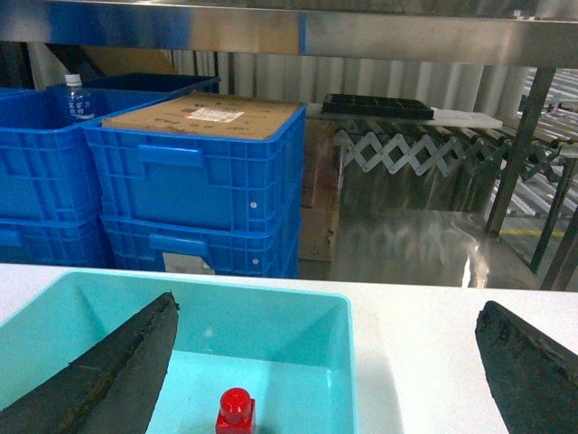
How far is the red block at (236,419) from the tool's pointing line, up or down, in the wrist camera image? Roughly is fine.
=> In the gripper frame, the vertical correction needed to align with the red block at (236,419) is 223 millimetres down.
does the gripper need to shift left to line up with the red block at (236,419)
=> yes
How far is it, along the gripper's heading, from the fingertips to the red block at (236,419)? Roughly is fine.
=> The forward offset of the red block at (236,419) from the gripper's fingertips along the gripper's axis is 103 millimetres.
